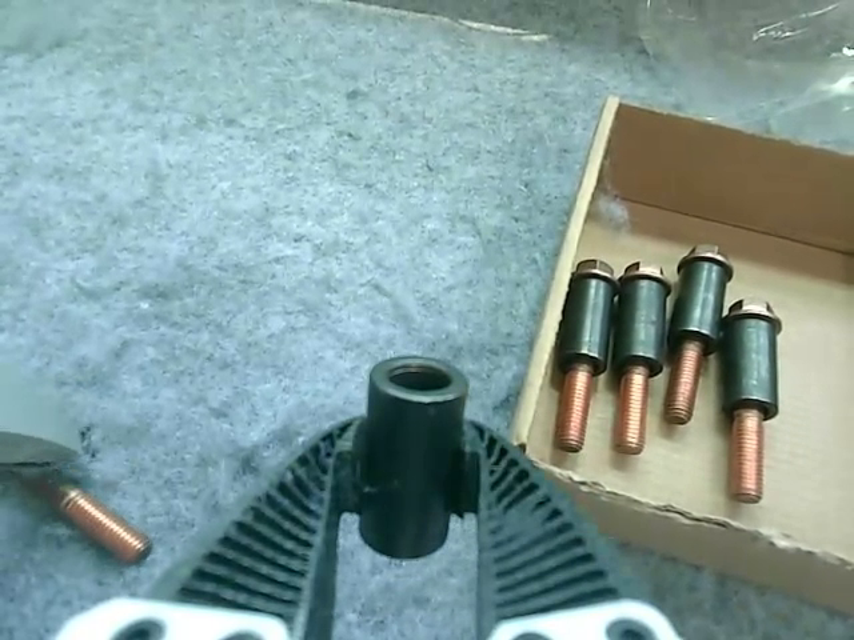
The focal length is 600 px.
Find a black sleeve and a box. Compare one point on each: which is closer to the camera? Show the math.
Black sleeve: at (416, 455), depth ≈ 11.5 cm
Box: at (721, 175), depth ≈ 24.5 cm
Depths: 11.5 < 24.5
Answer: black sleeve
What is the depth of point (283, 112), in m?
0.30
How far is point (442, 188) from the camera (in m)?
0.27
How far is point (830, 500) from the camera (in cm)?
20.0
